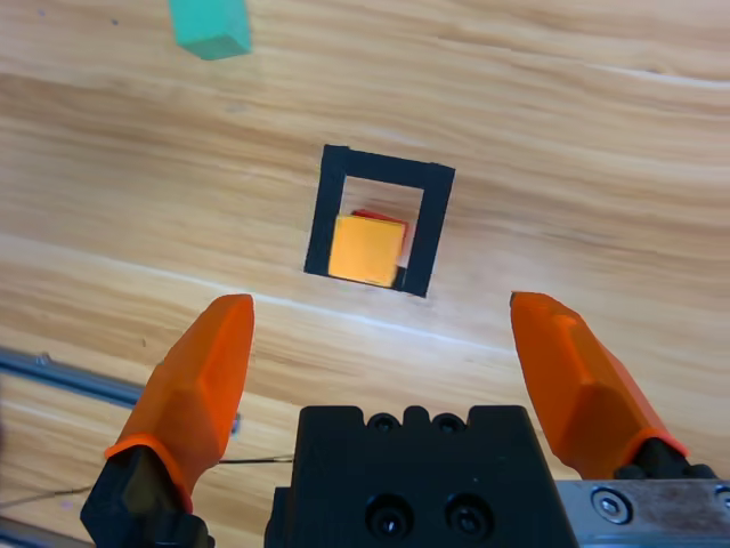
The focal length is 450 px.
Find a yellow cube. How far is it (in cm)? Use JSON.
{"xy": [366, 246], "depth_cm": 27.6}
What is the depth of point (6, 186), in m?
0.398
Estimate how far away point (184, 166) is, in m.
0.368
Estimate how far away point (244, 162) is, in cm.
36.0
